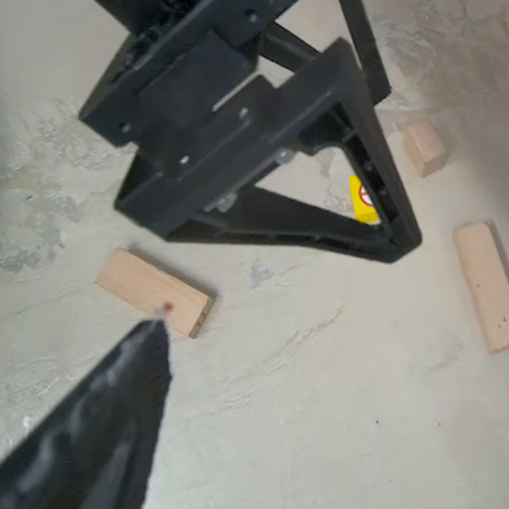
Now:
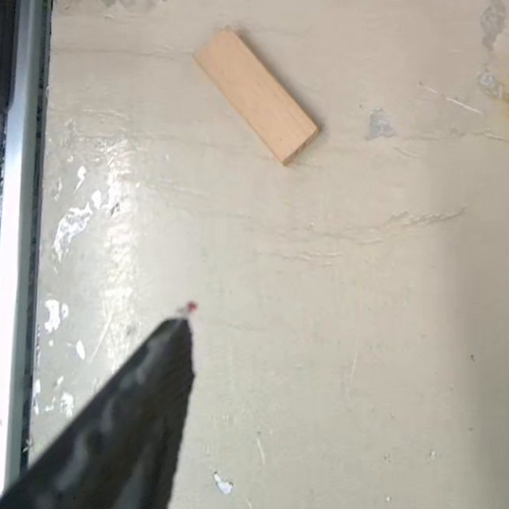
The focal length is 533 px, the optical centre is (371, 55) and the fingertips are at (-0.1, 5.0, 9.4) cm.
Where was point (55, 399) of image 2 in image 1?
out of view
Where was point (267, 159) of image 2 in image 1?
[178, 340]
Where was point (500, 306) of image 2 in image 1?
[387, 371]
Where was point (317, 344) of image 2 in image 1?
[255, 471]
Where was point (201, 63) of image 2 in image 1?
[105, 286]
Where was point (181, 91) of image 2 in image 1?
[94, 315]
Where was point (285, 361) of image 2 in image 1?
[234, 498]
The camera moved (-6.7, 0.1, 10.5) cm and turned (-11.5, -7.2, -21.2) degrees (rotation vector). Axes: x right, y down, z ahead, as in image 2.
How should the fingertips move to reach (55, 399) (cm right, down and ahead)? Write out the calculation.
Match in image 1: out of view, so can't triangulate
Estimated depth ≈ 24.0 cm
Right of the camera ≈ -14.3 cm
Down from the camera ≈ 14.6 cm
Offset = (right, down, depth) − fingertips = (-14.3, 14.6, 24.0) − (-0.1, 5.0, 9.4) = (-14.2, 9.6, 14.6) cm
Between the fingers? no
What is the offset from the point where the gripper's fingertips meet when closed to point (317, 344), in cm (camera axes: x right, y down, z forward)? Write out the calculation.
Match in image 1: (255, 471)
Lens distortion: small, but non-square pixels can throw off triangulation
Estimated depth ≈ 25.6 cm
Right of the camera ≈ -2.6 cm
Down from the camera ≈ 13.1 cm
Offset = (right, down, depth) − fingertips = (-2.6, 13.1, 25.6) − (-0.1, 5.0, 9.4) = (-2.5, 8.1, 16.2) cm
Between the fingers? no
